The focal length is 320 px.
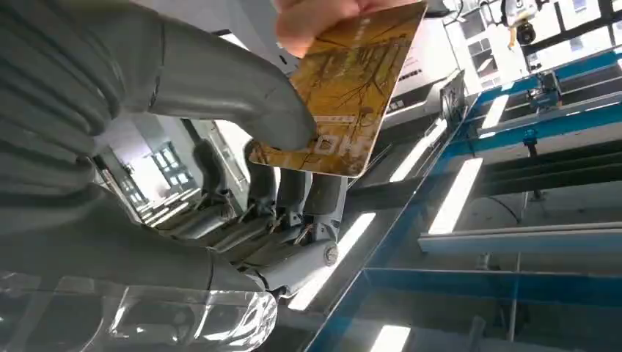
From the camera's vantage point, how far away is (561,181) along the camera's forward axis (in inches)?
111.31

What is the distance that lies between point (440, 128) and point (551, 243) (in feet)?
8.500

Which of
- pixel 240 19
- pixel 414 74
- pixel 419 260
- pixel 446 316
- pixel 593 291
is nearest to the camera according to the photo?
pixel 240 19

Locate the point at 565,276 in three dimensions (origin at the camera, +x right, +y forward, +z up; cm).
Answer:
(139.6, 172.9, -53.8)

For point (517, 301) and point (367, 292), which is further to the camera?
point (367, 292)

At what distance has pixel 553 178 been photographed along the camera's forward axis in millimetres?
2872

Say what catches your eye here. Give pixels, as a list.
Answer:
- gold card (345,96)

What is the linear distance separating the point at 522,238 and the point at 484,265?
1.036 feet

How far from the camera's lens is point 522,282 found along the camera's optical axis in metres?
1.896

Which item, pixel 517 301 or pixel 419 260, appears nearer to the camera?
pixel 517 301

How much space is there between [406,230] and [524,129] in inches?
72.09

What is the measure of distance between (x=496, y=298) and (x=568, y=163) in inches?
66.02

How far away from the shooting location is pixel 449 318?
2.063 metres

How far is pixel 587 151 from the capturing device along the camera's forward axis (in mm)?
2803

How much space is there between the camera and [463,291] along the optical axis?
2.151 m

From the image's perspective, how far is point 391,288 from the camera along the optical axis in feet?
8.205

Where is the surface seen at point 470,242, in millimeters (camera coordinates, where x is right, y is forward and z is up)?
(1185, 2354, -476)

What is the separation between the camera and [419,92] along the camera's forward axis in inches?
235.20
